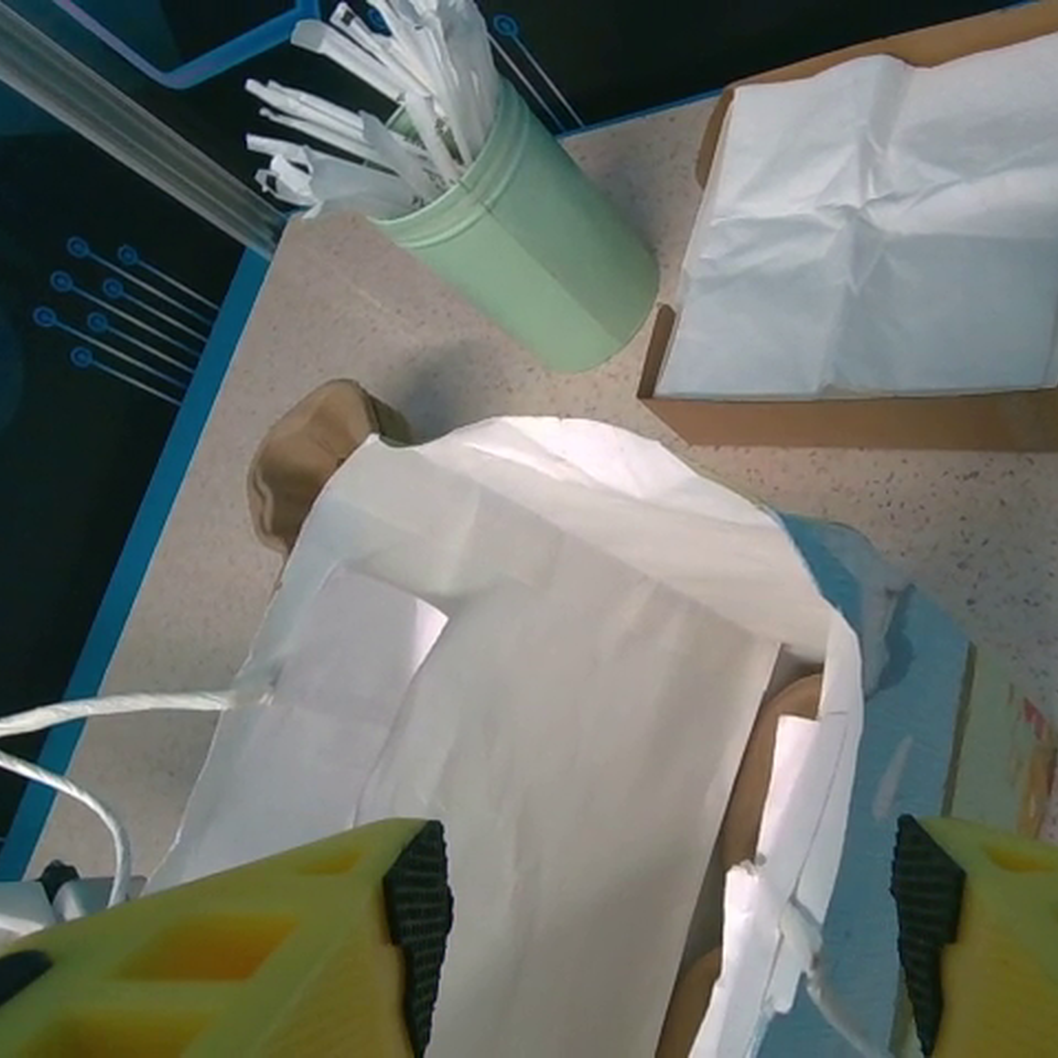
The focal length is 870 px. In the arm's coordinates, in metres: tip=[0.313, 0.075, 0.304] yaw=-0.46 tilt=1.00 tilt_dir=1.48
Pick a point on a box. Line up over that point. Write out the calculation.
Box: pixel (1032, 419)
Where the gripper would land: (1056, 917)
Offset right in the picture ≈ 0.032 m, after correcting for the viewing angle (in raw pixels, the point is left of the landing spot)
Offset up in the picture ≈ 0.191 m
Picture right, in the arm's axes = (cos(yaw), sin(yaw)) = (cos(-0.46), sin(-0.46)) = (0.896, -0.444)
Picture up, in the arm's axes = (-sin(yaw), cos(yaw)) = (0.444, 0.896)
Move = offset right × picture right + offset up × picture up = 0.032 × (0.896, -0.444) + 0.191 × (0.444, 0.896) = (0.113, 0.157) m
Goal = tip + move = (0.313, 0.075) + (0.113, 0.157) = (0.426, 0.232) m
Length of the move = √(0.113² + 0.157²) = 0.193 m
Lined up already (within 0.02 m)? 0.193 ≥ 0.02, so no
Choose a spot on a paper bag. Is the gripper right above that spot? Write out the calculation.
Paper bag: pixel (527, 638)
Where the gripper would land: (1056, 917)
Offset right in the picture ≈ -0.106 m
Offset up in the picture ≈ 0.075 m
Picture right, in the arm's axes = (cos(yaw), sin(yaw)) = (cos(-0.46), sin(-0.46)) = (0.896, -0.444)
Picture up, in the arm's axes = (-sin(yaw), cos(yaw)) = (0.444, 0.896)
Move = offset right × picture right + offset up × picture up = -0.106 × (0.896, -0.444) + 0.075 × (0.444, 0.896) = (-0.062, 0.114) m
Goal = tip + move = (0.313, 0.075) + (-0.062, 0.114) = (0.251, 0.189) m
Length of the move = √((-0.062)² + 0.114²) = 0.130 m
Lined up (within 0.02 m)? 0.130 ≥ 0.02, so no
